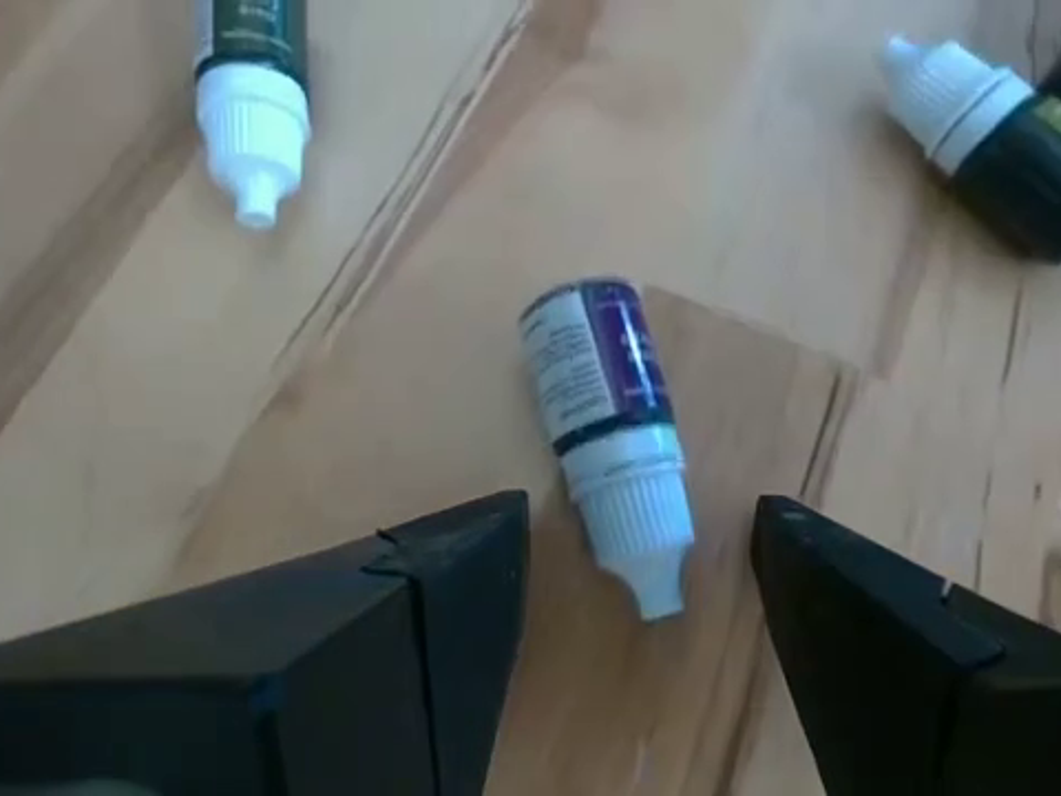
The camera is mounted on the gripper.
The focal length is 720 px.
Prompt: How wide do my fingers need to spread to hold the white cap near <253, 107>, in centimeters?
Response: 1.5

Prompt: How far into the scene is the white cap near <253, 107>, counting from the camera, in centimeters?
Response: 11.8

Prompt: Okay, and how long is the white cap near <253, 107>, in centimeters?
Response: 2.7

